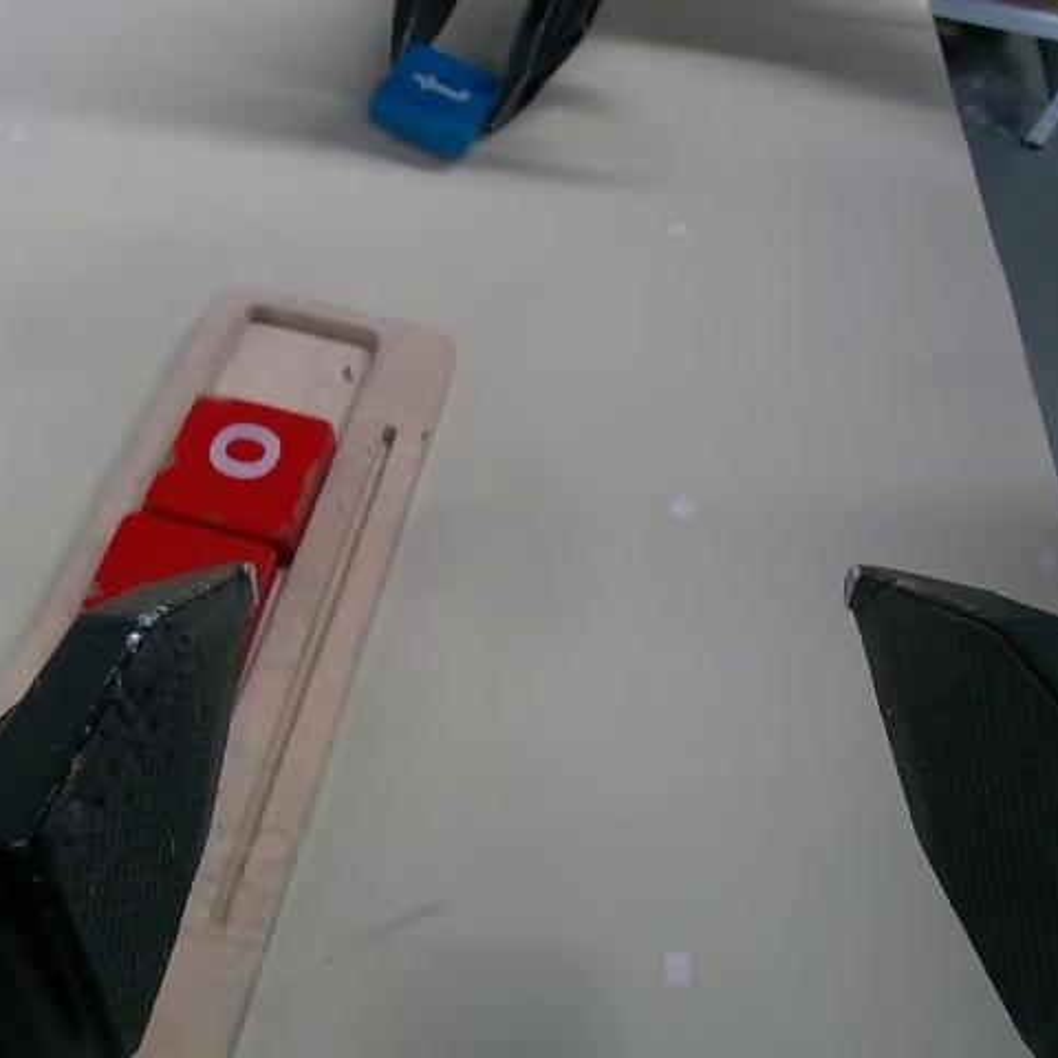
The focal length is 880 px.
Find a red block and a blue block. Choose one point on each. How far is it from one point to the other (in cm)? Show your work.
Red block: at (245, 472), depth ≈ 17.5 cm
Blue block: at (433, 100), depth ≈ 24.4 cm
Offset in the image plane ≈ 11.5 cm
Depth offset = 24.4 - 17.5 = 6.9 cm
Distance = sqrt(offset in the image plane^2 + depth offset^2) = sqrt(11.5^2 + 6.9^2) = 13.4 cm
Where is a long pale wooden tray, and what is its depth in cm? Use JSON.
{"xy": [373, 375], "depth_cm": 20.1}
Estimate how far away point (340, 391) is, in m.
0.200
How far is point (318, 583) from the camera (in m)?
0.173
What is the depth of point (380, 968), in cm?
14.0
